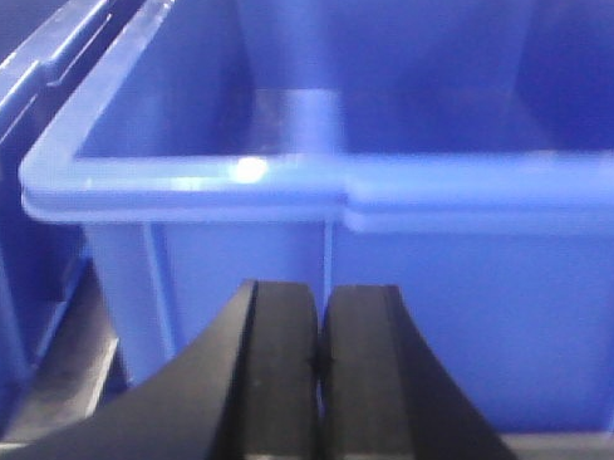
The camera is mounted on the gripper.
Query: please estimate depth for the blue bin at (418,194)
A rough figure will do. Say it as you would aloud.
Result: twenty-two centimetres
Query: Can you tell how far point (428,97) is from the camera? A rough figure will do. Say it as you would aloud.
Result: sixty-five centimetres
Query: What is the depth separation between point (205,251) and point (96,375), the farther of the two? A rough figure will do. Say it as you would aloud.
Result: ten centimetres
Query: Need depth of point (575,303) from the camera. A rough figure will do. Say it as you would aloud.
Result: twenty-six centimetres
